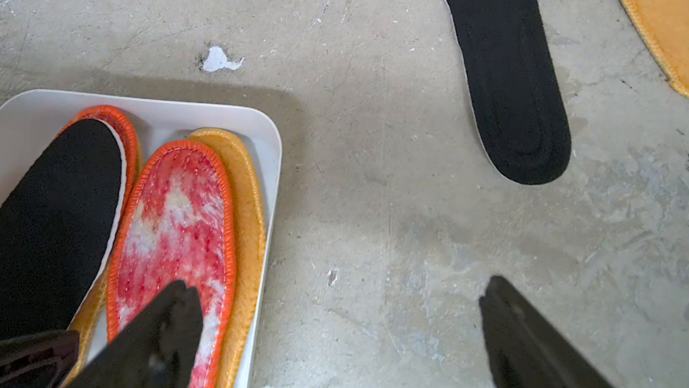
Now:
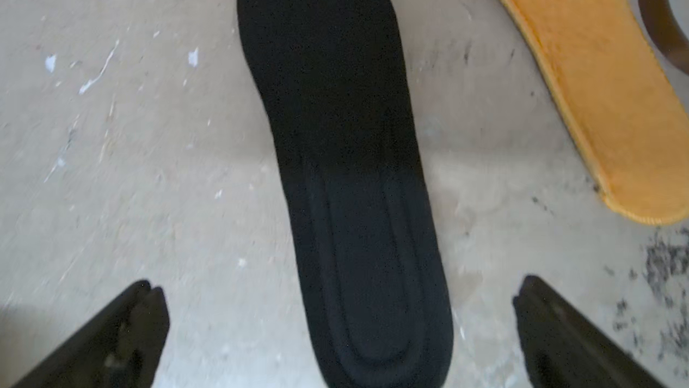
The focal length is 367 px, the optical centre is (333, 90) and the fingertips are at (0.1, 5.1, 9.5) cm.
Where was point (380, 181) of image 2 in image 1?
[520, 51]
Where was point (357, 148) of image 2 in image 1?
[505, 31]
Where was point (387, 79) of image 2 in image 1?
out of view
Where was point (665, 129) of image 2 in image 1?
out of view
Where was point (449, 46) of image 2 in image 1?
out of view
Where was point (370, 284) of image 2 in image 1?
[514, 107]
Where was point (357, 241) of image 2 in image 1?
[506, 82]
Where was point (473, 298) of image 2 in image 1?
[581, 133]
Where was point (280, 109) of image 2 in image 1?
[454, 5]
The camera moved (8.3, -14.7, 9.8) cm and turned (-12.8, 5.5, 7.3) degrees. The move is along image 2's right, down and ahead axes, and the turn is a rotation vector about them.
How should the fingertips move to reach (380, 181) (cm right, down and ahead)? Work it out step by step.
Match in image 1: (520, 51)
Lens distortion: small
Corrected for the turn = (520, 51) rotated by (12.8, -5.5, -7.3) degrees = (475, -54)
Disparity in y = -54 - 181 = -235 px
Pixels from centre = -54 - 90 = -144 px
Depth = (focal length * move down - pixels from centre * move ahead) / disparity = (367 * (-14.7) - (-144) * 9.8) / (-235) = (-5394.9 - (-1411.2)) / (-235) = -3983.7 / (-235) = 17.0 cm
Right of the camera ≈ 2.2 cm
Down from the camera ≈ 3.9 cm
Offset = (right, down, depth) - fingertips = (2.2, 3.9, 17.0) - (0.1, 5.1, 9.5) = (2.1, -1.2, 7.5) cm
Between the fingers? no
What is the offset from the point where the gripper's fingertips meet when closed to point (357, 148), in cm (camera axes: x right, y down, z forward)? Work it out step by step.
Match in image 1: (505, 31)
Lens distortion: small
Corrected for the turn = (505, 31) rotated by (12.8, -5.5, -7.3) degrees = (460, -74)
Disparity in y = -74 - 148 = -222 px
Pixels from centre = -74 - 90 = -164 px
Depth = (focal length * move down - pixels from centre * move ahead) / disparity = (367 * (-14.7) - (-164) * 9.8) / (-222) = (-5394.9 - (-1607.2)) / (-222) = -3787.7 / (-222) = 17.1 cm
Right of the camera ≈ 1.1 cm
Down from the camera ≈ 2.5 cm
Offset = (right, down, depth) - fingertips = (1.1, 2.5, 17.1) - (0.1, 5.1, 9.5) = (1.0, -2.6, 7.6) cm
Between the fingers? no
